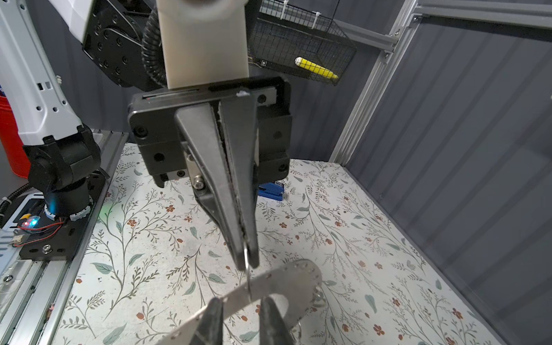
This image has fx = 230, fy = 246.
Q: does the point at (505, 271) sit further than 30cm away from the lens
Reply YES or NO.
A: YES
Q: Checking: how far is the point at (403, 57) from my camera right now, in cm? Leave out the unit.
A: 74.5
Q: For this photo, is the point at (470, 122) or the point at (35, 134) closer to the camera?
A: point at (35, 134)
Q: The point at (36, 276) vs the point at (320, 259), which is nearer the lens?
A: point at (36, 276)
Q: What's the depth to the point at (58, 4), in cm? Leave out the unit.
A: 20.4
